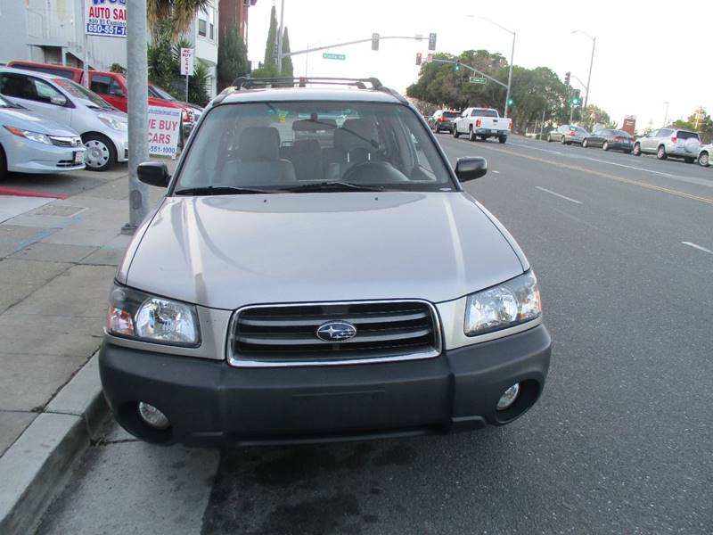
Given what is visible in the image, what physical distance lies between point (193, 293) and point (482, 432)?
5.79 feet

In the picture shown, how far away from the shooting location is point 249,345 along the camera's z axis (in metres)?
2.53

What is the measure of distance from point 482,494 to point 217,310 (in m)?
1.46

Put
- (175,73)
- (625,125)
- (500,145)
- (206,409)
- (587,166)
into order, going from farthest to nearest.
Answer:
(625,125), (500,145), (175,73), (587,166), (206,409)

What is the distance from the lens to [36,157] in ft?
31.4

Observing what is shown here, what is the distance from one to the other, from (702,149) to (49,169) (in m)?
29.2

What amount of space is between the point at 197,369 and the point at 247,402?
247 millimetres

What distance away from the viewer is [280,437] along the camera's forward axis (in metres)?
2.55

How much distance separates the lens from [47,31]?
2242 cm

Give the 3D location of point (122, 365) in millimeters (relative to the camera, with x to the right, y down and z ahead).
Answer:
(-946, 394, 2559)

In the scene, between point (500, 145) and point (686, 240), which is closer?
point (686, 240)

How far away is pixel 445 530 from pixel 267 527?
743 millimetres

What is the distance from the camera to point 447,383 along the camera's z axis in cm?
251

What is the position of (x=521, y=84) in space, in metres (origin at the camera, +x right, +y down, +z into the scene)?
(19.68, -21.81, 75.38)

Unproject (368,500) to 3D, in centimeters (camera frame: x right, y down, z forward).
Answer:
(5, 105, 285)

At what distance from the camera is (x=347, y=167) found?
13.3 ft

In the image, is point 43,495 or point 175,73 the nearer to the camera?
point 43,495

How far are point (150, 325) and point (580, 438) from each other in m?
2.29

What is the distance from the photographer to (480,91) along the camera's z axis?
75.7 m

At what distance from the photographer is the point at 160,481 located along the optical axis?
2.99 metres

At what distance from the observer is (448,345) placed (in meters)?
2.58

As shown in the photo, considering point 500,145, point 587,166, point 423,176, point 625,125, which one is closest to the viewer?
point 423,176

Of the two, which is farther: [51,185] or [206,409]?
[51,185]
